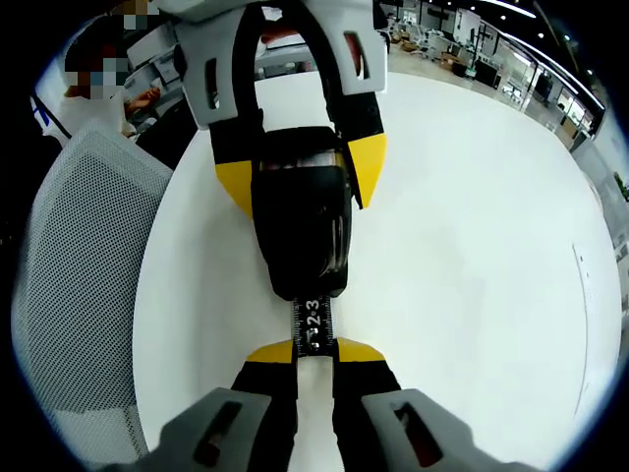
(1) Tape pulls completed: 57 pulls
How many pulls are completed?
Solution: 57 pulls
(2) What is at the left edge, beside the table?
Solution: A grey mesh chair back
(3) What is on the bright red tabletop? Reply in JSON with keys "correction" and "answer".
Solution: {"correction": "The tabletop is white, not red.", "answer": "No loose objects are plainly seen on it; a tape measure is held above it by grippers."}
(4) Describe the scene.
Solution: Two grippers with yellow parts work over a white table, one holding a black tape measure and the other gripping the end of its tape. A grey mesh chair back is on the left. An office with desks and chairs is in the background.
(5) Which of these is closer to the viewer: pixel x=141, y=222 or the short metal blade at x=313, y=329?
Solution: short metal blade at x=313, y=329
